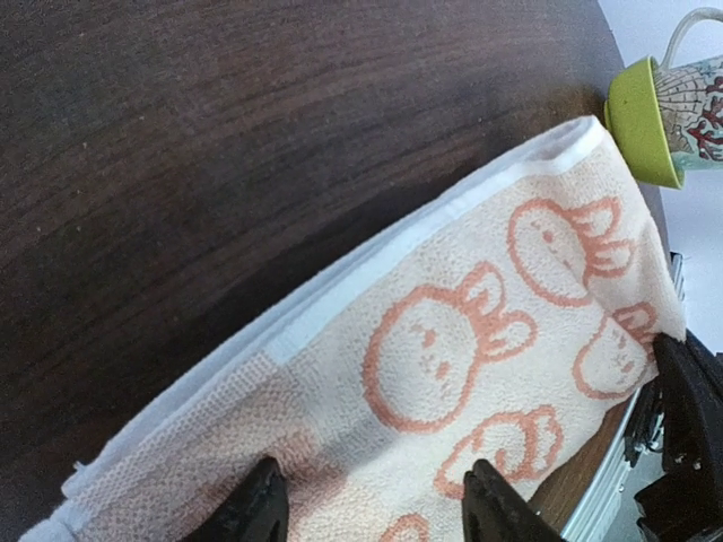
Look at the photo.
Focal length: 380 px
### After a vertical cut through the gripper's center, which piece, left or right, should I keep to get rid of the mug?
Left.

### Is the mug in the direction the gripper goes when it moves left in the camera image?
No.

